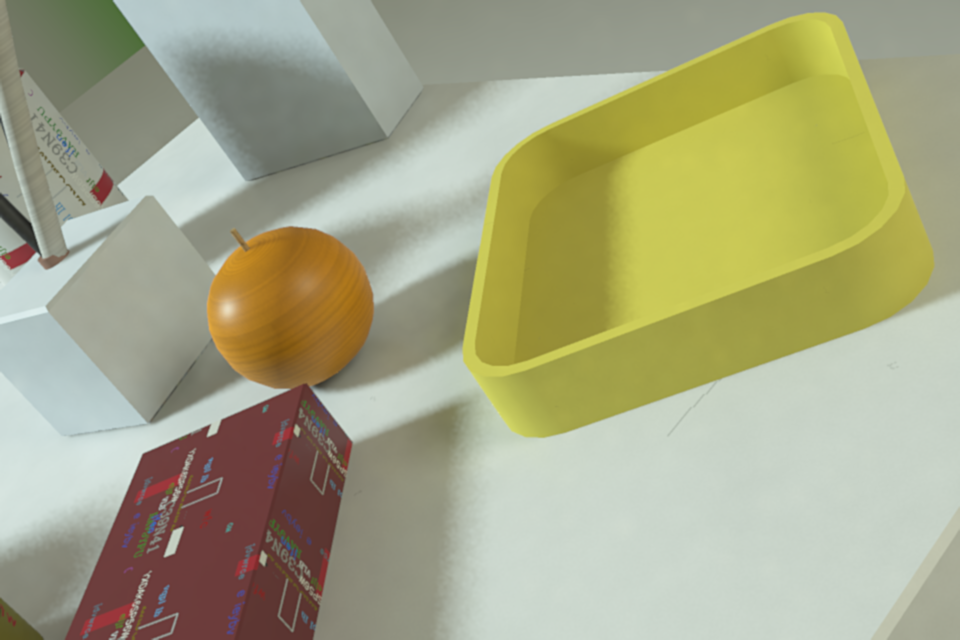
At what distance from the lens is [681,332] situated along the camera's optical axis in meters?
0.356

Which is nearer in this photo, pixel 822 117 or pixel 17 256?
pixel 822 117

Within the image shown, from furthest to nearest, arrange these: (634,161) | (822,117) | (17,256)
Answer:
(17,256)
(634,161)
(822,117)

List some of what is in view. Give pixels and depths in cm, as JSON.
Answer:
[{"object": "tray", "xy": [689, 226], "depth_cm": 43.5}]

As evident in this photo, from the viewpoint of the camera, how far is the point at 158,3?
2.186 feet

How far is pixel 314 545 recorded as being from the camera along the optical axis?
0.389m

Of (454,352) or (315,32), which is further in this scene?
(315,32)

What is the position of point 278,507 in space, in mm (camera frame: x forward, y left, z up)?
(378, 64, -59)

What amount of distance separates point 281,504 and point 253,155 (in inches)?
15.09

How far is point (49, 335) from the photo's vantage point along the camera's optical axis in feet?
1.713

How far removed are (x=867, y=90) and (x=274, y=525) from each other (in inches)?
9.41

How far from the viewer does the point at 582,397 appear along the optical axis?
374 millimetres

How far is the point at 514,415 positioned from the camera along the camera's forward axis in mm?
386

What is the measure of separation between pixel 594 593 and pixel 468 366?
0.311ft

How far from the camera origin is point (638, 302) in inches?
16.31

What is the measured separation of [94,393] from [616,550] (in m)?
0.301

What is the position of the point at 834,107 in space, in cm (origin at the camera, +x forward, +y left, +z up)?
(44.8, -13.3, 8.0)

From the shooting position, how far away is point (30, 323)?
1.709 feet
